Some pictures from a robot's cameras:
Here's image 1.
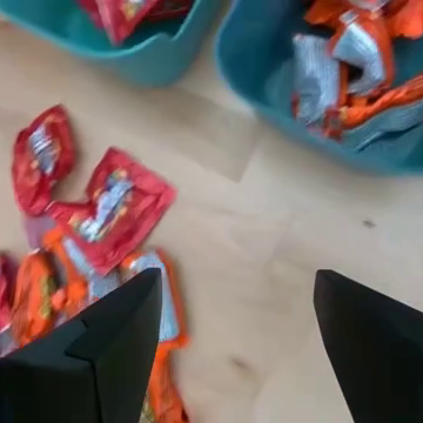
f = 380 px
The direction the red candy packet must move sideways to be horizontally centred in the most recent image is right.
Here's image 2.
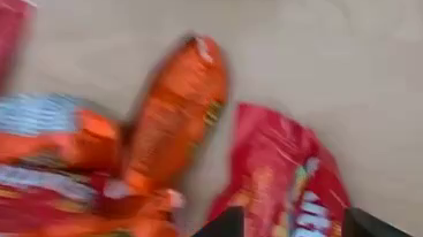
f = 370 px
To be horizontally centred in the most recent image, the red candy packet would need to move left.
